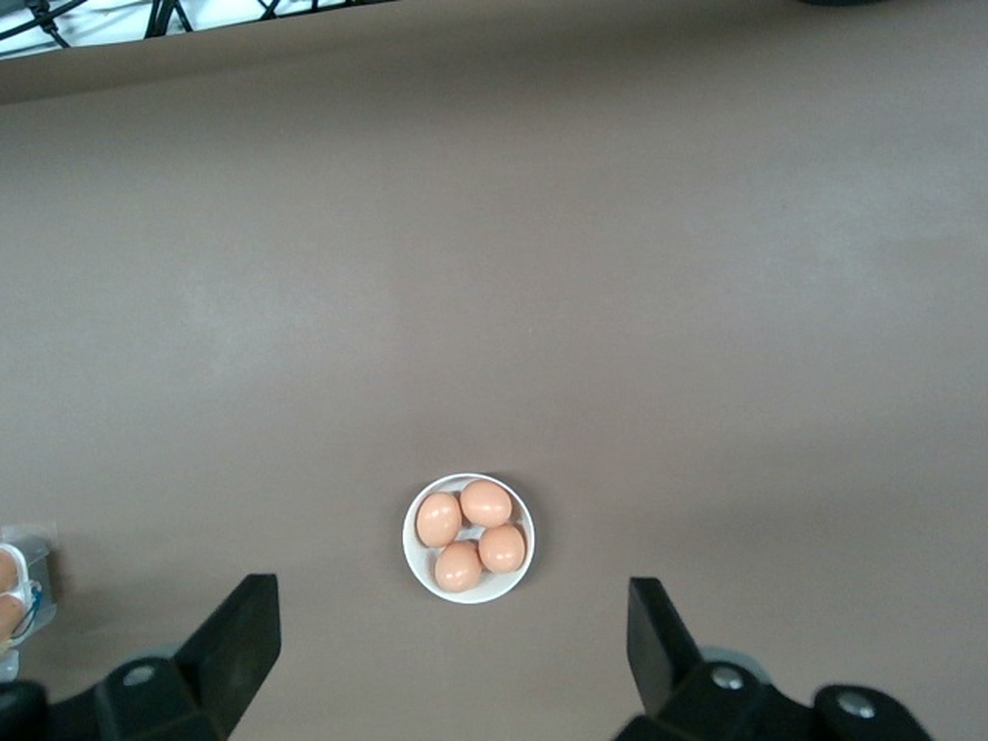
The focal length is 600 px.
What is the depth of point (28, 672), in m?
0.607
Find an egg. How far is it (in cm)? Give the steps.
Position in the image: (457, 567)
Edges: (458, 542), (458, 592)
Size in pixels = 592 − 542 = 50 px
Physical size ≈ 4.3 cm
Distance from the camera = focal length × physical size ÷ size in pixels = 600 × 4.3 ÷ 50 = 51.6 cm
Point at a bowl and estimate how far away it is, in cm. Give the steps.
Position in the image: (496, 585)
Edges: (403, 537), (534, 537)
Size in pixels = 534 − 403 = 131 px
Physical size ≈ 12.0 cm
Distance from the camera = focal length × physical size ÷ size in pixels = 600 × 12.0 ÷ 131 = 55.0 cm
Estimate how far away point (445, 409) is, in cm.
58.0
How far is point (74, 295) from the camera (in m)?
0.592
